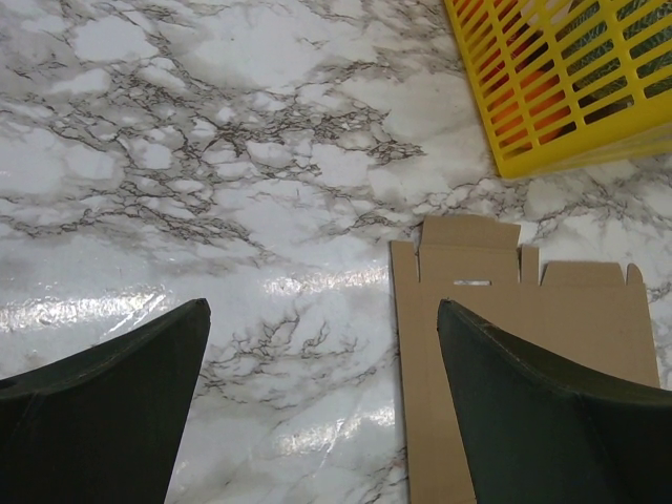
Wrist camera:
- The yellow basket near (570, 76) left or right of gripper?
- right
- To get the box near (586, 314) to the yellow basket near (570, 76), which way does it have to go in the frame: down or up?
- up
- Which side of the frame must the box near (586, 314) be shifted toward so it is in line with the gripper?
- left
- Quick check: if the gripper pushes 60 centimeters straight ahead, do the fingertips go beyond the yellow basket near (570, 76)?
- yes
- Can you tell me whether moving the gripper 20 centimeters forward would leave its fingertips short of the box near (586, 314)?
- no
